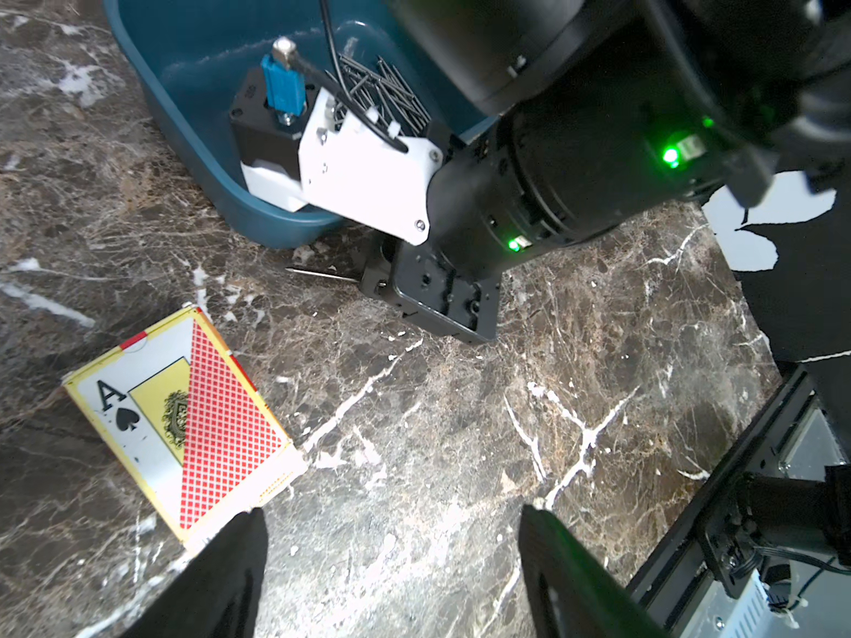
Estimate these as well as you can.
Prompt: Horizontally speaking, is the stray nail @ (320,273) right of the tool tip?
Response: No

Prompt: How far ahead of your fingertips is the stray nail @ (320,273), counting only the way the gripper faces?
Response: 18.3 centimetres

